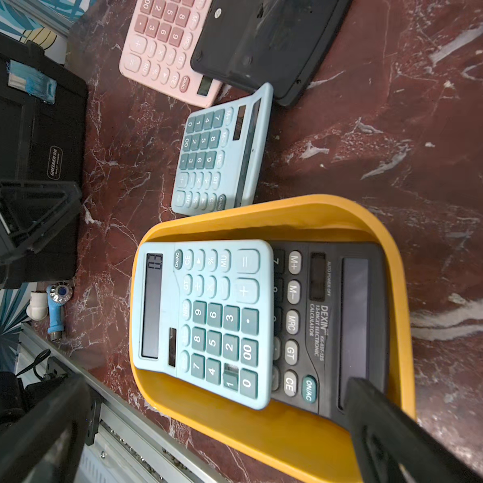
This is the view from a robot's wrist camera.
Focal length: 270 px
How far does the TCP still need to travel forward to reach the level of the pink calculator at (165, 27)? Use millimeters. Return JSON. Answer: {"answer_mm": 345}
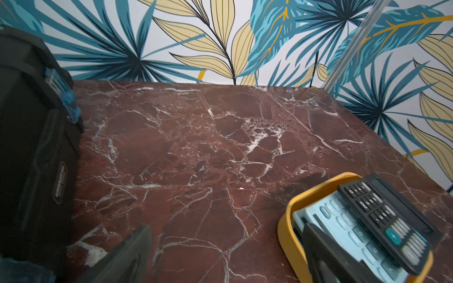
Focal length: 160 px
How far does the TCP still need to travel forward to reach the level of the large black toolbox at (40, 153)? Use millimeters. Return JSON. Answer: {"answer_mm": 97}
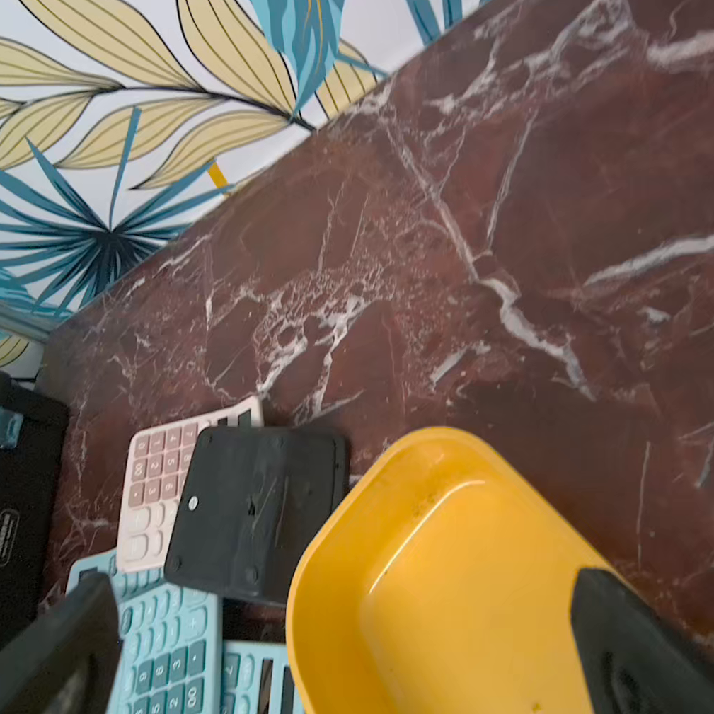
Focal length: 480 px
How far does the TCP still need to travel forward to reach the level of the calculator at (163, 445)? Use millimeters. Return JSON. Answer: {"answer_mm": 294}
